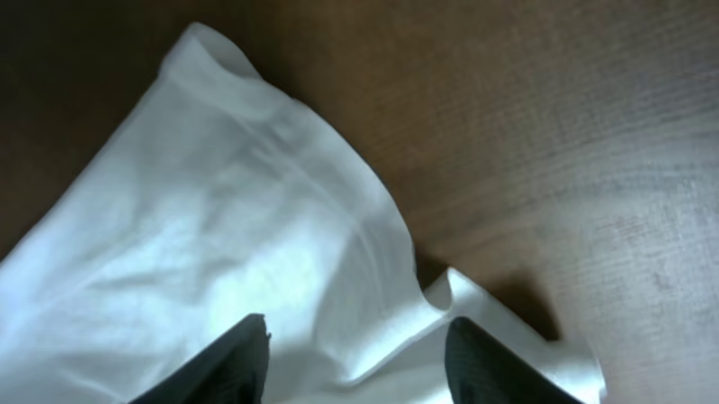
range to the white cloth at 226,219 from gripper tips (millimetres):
80
